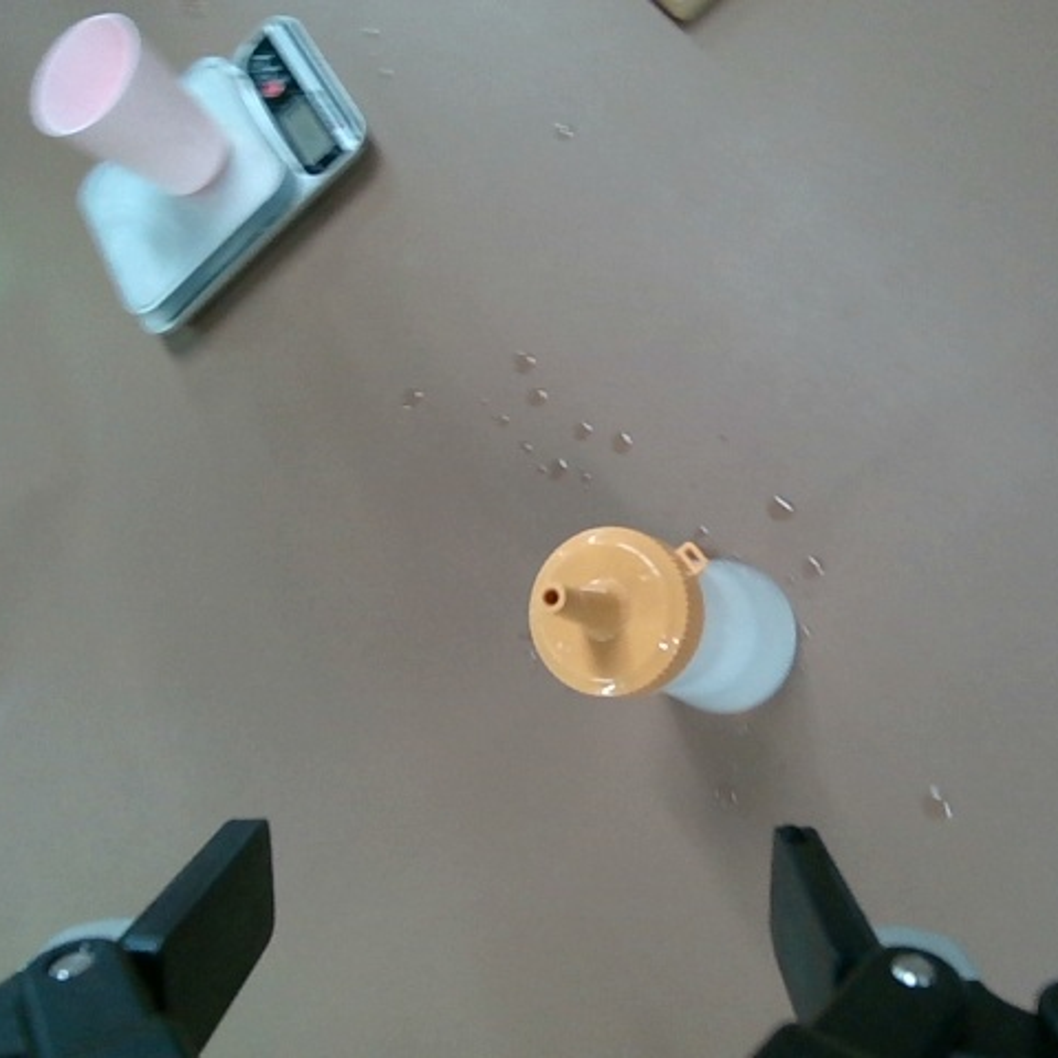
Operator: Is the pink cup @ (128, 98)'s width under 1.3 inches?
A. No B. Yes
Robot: A
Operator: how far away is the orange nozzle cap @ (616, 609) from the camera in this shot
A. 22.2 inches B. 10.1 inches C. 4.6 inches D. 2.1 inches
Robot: B
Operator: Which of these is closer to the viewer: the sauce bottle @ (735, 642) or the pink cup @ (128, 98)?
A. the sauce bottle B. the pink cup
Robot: A
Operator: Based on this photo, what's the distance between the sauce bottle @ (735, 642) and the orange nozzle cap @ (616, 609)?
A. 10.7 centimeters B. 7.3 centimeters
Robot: B
